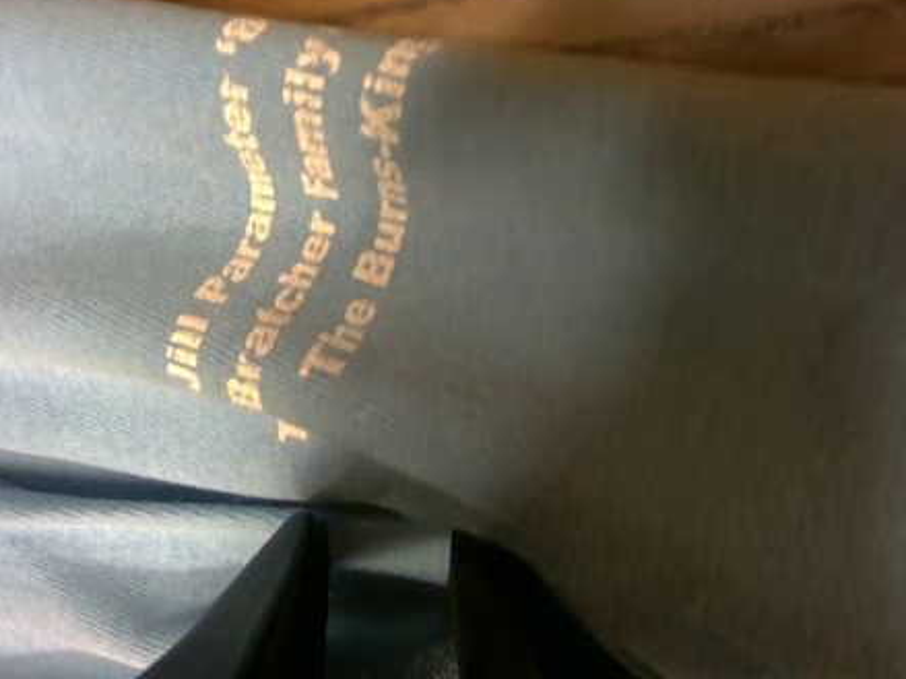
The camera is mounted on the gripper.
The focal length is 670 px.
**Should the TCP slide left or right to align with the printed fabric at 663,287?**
My answer: right.

